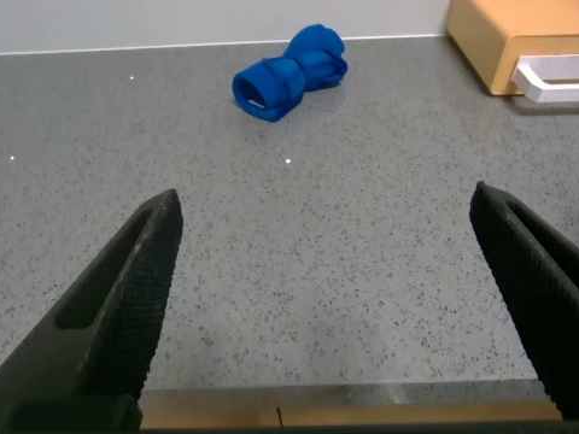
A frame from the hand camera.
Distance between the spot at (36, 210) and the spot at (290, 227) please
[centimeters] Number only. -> 22.5
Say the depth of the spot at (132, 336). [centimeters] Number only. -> 8.1
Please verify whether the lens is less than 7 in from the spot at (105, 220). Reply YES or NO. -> NO
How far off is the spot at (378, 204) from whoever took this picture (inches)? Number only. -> 13.6
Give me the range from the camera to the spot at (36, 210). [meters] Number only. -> 0.345
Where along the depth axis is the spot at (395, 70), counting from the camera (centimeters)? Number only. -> 52.8
